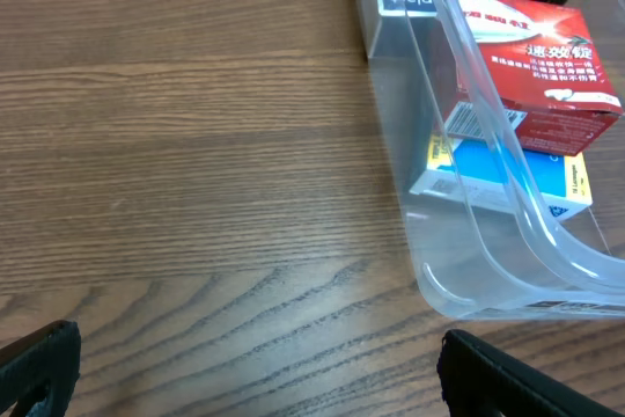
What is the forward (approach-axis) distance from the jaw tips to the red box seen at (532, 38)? Roughly 13.7 centimetres.
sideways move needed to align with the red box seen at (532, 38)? 14.0 centimetres to the right or so.
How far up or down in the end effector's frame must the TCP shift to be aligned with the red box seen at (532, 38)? Move 6.7 centimetres up.
